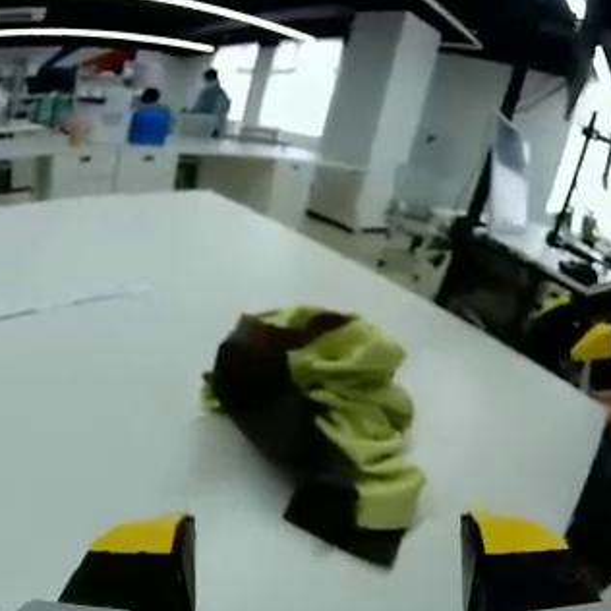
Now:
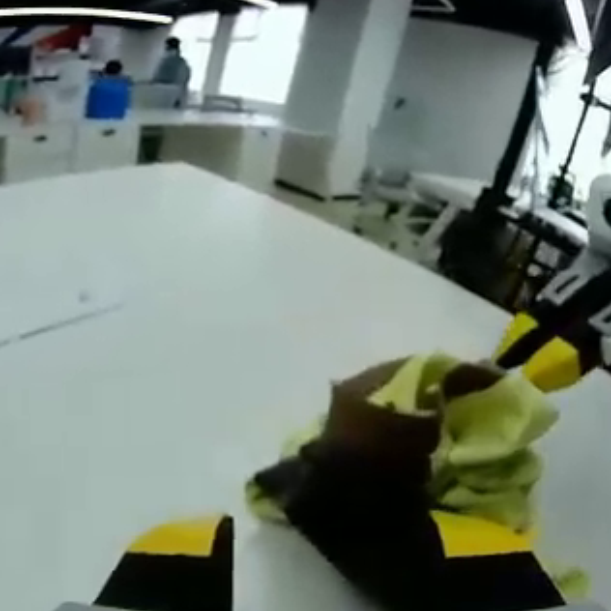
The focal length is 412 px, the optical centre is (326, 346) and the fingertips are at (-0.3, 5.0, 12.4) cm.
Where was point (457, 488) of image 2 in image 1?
[323, 390]
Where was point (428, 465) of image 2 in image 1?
[287, 360]
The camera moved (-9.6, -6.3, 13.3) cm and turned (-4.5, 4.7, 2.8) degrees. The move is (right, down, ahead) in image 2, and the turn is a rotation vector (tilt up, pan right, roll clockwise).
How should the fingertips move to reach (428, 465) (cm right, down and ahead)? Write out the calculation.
In image 1: (287, 360)
Lens distortion: small
With the camera's turn undone = (287, 360) rotated by (4.5, -4.7, -2.8) degrees = (252, 330)
Disparity in x = 252 − 428 = -176 px
Pixels from centre = 252 − 326 = -74 px
Depth = (focal length × move right − pixels from centre × move ahead) ÷ disparity = (412 × (-9.6) − (-74) × 13.3) ÷ (-176) = (-3955.2 − (-984.2)) ÷ (-176) = -2971 ÷ (-176) = 16.9 cm
Right of the camera ≈ 4.4 cm
Down from the camera ≈ 5.1 cm
From the fingertips = (right, down, depth) − fingertips = (4.4, 5.1, 16.9) − (-0.3, 5.0, 12.4) = (4.7, 0.1, 4.5) cm
Between the fingers? no
